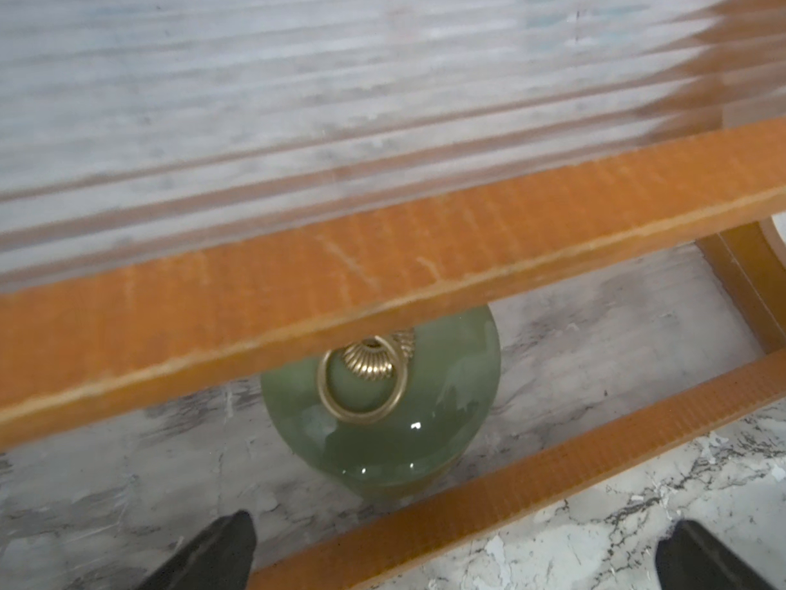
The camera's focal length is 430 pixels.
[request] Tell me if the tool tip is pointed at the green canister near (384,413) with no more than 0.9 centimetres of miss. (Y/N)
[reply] N
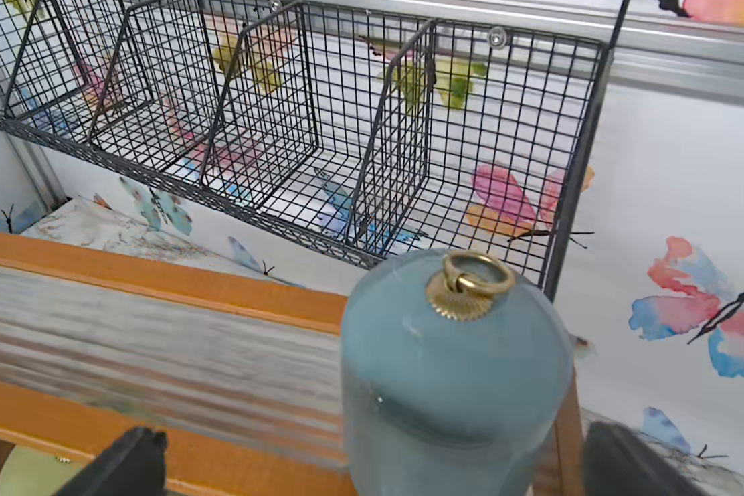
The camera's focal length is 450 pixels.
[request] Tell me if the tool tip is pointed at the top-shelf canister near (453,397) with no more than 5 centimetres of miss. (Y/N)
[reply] Y
